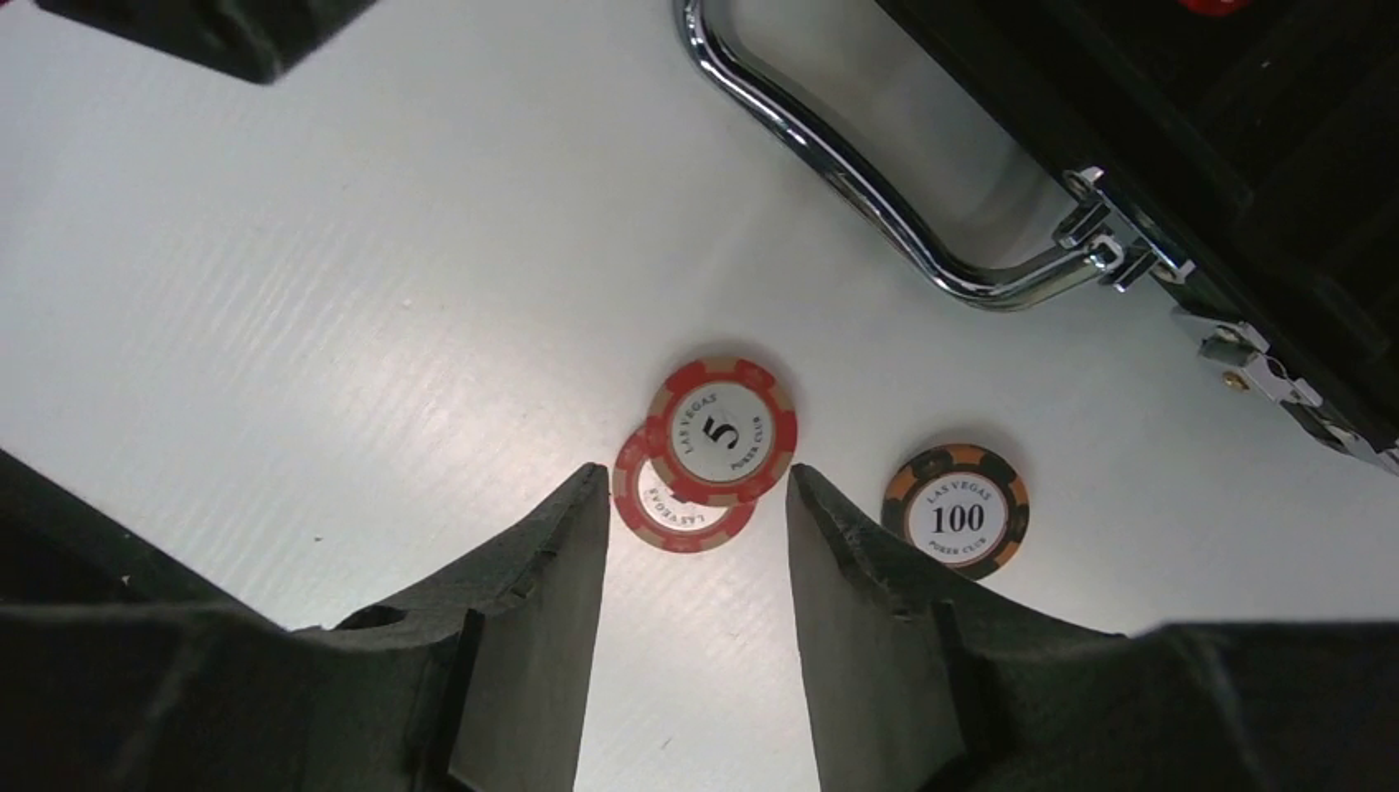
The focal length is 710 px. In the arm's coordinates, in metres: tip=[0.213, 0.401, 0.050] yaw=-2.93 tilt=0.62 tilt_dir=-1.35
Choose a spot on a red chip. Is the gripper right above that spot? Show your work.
Red chip: pixel (721, 419)
Going straight down, the gripper lands at: (699, 417)
Offset right in the picture: about 0.006 m
Offset up in the picture: about -0.001 m
Picture right, in the arm's axes = (cos(yaw), sin(yaw)) = (cos(-2.93), sin(-2.93)) = (-0.978, -0.210)
Picture up, in the arm's axes = (-sin(yaw), cos(yaw)) = (0.210, -0.978)
Move = offset right * picture right + offset up * picture up = 0.006 * (-0.978, -0.210) + (-0.001) * (0.210, -0.978) = (-0.006, 0.000) m
Target = tip + move = (0.213, 0.401) + (-0.006, 0.000) = (0.207, 0.401) m
Distance to move = sqrt((-0.006)^2 + 0.000^2) = 0.006 m
Lined up (within 0.02 m)? 0.006 < 0.02, so yes
